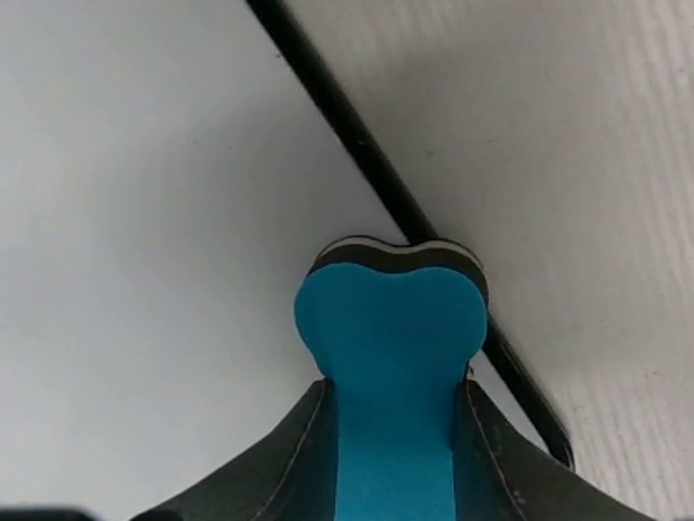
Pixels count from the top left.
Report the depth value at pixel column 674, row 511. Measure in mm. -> 160
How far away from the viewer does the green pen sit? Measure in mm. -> Not in frame.
